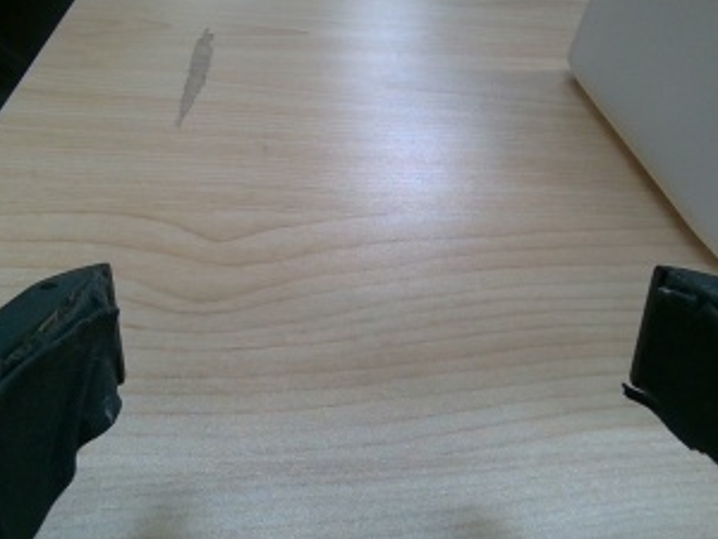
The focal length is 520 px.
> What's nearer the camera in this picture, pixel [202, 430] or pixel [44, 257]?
Pixel [202, 430]
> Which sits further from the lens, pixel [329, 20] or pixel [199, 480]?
Pixel [329, 20]
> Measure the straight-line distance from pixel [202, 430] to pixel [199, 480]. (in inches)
0.5 inches
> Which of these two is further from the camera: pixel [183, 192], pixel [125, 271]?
Pixel [183, 192]
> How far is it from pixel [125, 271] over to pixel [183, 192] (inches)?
1.6 inches
